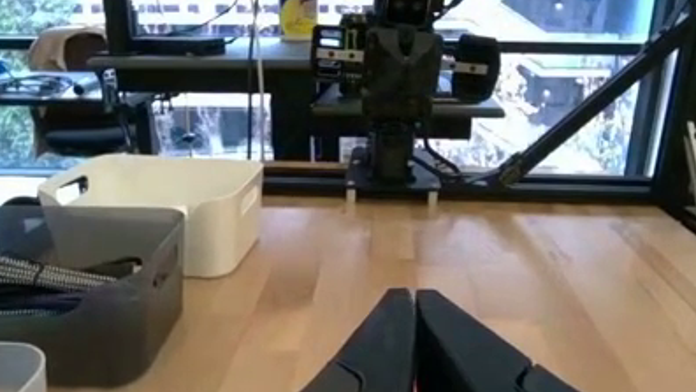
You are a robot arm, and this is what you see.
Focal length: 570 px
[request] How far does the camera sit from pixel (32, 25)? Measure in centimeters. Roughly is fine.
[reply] 301 centimeters.
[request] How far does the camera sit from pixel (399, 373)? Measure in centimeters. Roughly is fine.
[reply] 7 centimeters.
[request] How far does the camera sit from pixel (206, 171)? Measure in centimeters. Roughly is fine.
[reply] 63 centimeters.
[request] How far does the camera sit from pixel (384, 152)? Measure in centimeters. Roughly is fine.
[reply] 75 centimeters.
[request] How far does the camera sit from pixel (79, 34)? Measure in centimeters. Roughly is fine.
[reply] 266 centimeters.
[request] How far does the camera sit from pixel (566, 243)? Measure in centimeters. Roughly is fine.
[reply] 63 centimeters.
